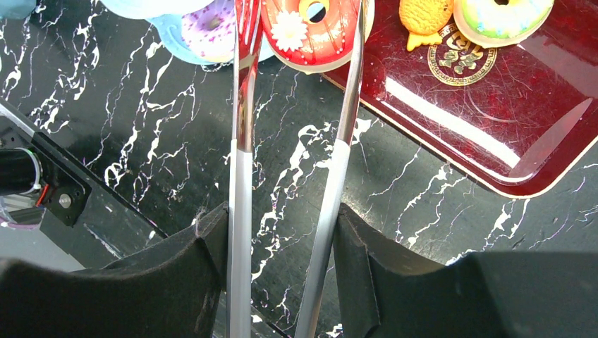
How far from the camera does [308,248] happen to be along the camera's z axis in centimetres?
33.1

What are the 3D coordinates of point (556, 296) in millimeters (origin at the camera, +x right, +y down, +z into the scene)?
(26, 13, 31)

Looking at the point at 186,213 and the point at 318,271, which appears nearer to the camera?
the point at 318,271

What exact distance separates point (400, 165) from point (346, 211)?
18.7 cm

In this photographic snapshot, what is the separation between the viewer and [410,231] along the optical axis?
29.8cm

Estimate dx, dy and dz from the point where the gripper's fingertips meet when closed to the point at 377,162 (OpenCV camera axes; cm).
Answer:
(8.4, -2.7, 15.1)

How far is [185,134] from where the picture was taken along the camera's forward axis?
36.1 cm

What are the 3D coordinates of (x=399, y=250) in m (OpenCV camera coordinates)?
(0.028, 0.022, 0.085)

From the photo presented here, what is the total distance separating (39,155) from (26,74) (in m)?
0.115

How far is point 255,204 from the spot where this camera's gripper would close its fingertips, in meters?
0.199

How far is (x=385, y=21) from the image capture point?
0.923 feet

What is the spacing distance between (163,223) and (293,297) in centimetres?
18.6

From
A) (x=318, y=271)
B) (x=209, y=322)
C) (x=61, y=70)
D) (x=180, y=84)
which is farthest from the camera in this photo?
(x=61, y=70)

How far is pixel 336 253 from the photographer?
0.120m

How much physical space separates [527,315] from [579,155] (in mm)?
284

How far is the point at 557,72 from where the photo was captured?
0.816 feet

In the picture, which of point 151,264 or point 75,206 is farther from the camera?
point 75,206

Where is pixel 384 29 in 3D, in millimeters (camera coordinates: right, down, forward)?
(79, -132, 282)

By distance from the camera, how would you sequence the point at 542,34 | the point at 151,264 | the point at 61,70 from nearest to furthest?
the point at 151,264
the point at 542,34
the point at 61,70

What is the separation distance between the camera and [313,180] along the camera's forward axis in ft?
1.054

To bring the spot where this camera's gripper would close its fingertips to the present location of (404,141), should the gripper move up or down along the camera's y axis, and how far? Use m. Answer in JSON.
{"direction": "up", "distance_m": 0.046}

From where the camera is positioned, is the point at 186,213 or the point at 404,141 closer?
the point at 404,141

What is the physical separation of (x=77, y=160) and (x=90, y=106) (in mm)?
77

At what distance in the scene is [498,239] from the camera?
27.6 cm

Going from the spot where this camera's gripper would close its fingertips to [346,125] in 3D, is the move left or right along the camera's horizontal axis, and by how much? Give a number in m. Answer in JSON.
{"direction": "right", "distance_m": 0.028}

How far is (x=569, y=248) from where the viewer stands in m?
0.261

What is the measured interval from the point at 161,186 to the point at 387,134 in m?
0.276
